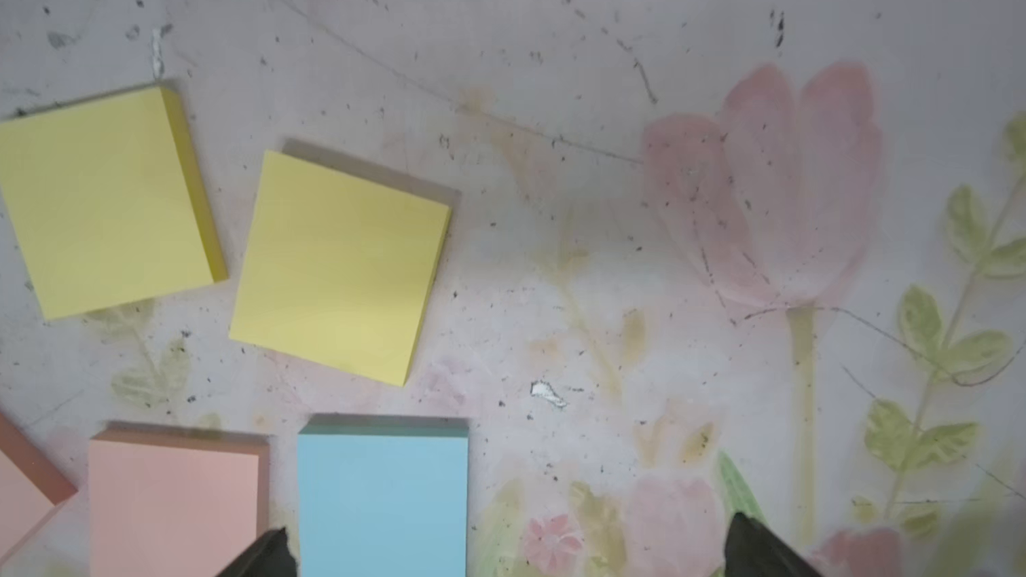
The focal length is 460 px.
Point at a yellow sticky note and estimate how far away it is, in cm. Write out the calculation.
Pixel: (94, 166)
Edges: (14, 227), (199, 178)
Size in the image = √((199 − 14)² + (227 − 178)²) = 191 px
Physical size ≈ 8.0 cm
Depth = focal length × physical size ÷ size in the image = 460 × 8.0 ÷ 191 = 19.3 cm
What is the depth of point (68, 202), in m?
0.19
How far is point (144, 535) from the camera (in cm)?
21.1
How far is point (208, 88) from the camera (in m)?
0.20
